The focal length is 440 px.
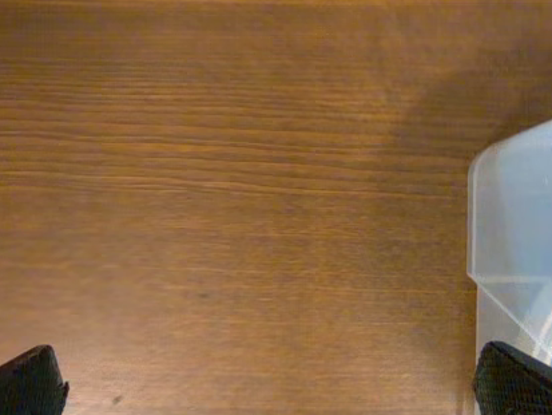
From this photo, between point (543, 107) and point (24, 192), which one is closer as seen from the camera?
point (543, 107)

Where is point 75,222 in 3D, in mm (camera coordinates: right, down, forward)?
(-119, 9, 257)

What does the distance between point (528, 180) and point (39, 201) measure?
280 mm

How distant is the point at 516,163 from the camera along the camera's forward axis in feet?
0.77

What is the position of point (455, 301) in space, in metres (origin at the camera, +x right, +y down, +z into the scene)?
(0.101, 0.054, 0.245)

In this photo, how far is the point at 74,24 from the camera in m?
0.25

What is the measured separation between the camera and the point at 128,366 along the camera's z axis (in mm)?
259

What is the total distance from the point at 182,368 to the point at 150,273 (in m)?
0.06

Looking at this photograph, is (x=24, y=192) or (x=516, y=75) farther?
(x=24, y=192)

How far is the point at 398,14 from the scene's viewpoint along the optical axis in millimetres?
239

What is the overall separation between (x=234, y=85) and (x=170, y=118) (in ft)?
0.14

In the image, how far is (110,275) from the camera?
0.843ft

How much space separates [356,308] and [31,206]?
0.20m

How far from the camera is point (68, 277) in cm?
25.9

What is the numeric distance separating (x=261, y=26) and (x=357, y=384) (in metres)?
0.21

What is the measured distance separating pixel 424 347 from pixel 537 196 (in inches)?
4.11

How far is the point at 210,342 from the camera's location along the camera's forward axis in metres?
0.26

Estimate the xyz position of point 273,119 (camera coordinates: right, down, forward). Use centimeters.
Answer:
(-0.2, -4.9, 24.6)

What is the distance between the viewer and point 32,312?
0.857 feet

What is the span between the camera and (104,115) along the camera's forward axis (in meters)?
0.25
